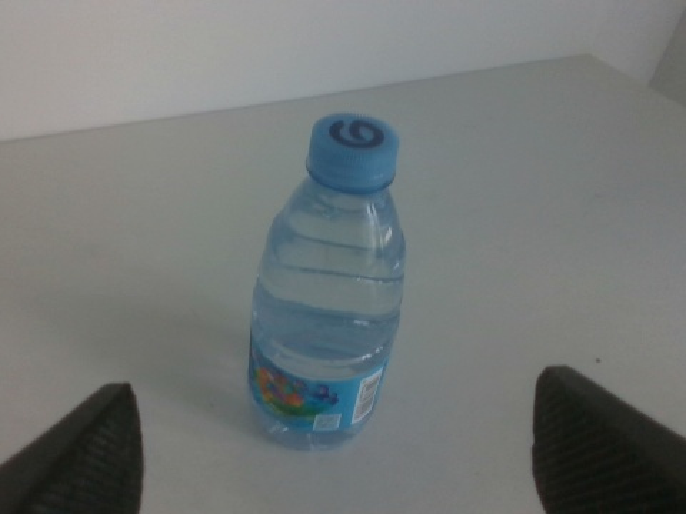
Is the point at x=599, y=371 out past 20 cm from the camera?
A) No
B) Yes
Answer: B
The point at x=203, y=212 vs the point at x=543, y=401, which is nearer the lens?
A) the point at x=543, y=401
B) the point at x=203, y=212
Answer: A
How much further away from here is the point at x=548, y=110 than the point at x=272, y=163?
A) 13.6 cm
B) 7.1 cm
Answer: A
I'm trying to tell which is farther from the camera, the point at x=135, y=299 or the point at x=350, y=386.
A) the point at x=350, y=386
B) the point at x=135, y=299
Answer: B
